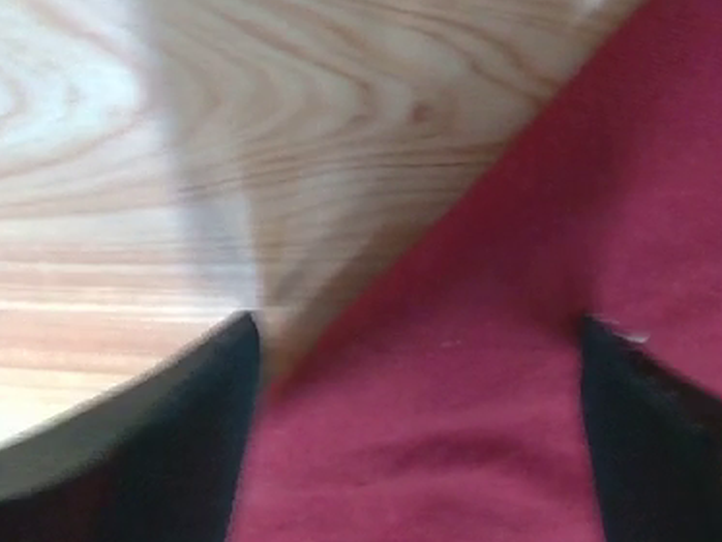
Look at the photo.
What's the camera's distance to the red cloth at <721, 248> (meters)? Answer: 0.131 m
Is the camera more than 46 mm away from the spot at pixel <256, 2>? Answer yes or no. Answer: Yes
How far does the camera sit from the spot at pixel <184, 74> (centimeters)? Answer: 12.3 cm
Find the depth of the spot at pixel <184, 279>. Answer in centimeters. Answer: 15.7 cm
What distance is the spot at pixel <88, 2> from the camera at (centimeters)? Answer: 11.5 cm
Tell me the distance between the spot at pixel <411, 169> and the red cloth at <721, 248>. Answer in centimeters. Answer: 5.7 cm
